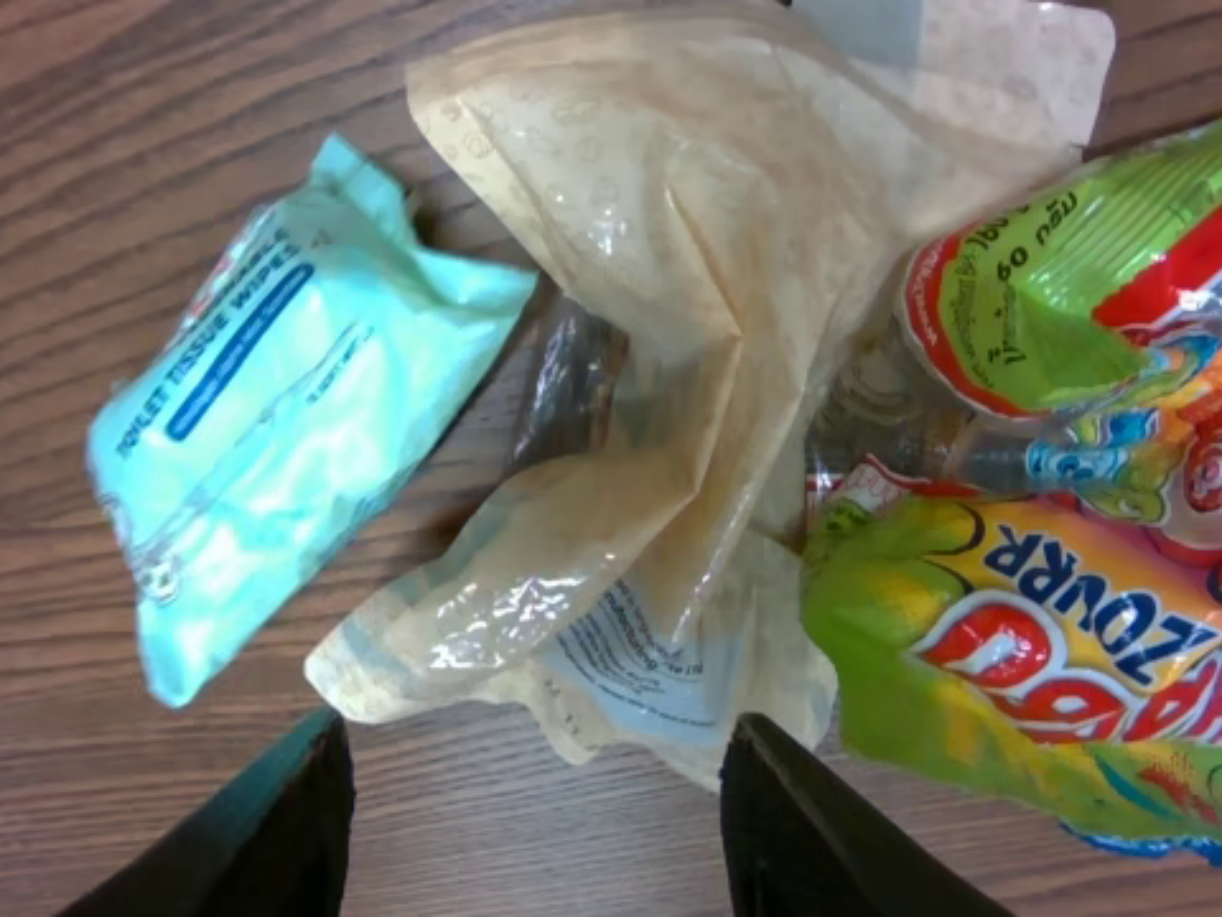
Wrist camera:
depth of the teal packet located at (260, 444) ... 17.4 centimetres
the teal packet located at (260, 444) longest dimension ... 10.1 centimetres
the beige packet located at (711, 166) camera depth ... 13.9 centimetres
